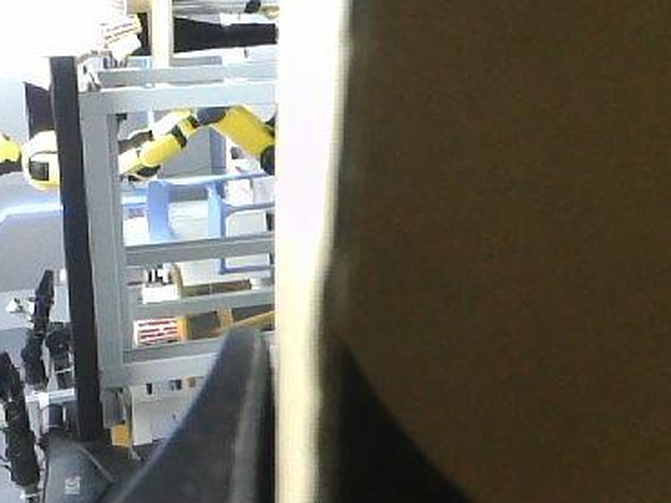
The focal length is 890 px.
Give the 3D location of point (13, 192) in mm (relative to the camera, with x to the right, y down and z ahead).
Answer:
(-1954, -353, 5321)

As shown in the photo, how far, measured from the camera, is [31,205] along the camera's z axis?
5373 mm

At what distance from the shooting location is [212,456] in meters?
0.086

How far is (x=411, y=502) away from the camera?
0.079 meters

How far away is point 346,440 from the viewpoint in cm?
8.9

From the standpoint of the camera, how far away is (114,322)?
188.1 centimetres

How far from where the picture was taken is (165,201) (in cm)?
445.4

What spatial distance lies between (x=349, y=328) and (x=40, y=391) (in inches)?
84.11

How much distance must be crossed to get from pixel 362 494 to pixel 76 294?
5.974ft

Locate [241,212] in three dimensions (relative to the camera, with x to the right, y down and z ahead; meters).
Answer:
(-0.476, -0.196, 4.512)

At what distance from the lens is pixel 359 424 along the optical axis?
9.2 cm

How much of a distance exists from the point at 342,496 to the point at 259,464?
0.012m

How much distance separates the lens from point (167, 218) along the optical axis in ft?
14.715

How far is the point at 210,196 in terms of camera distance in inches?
176.93

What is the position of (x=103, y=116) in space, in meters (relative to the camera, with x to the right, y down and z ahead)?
(-0.460, -0.267, 1.736)

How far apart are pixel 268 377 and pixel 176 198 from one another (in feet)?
14.829
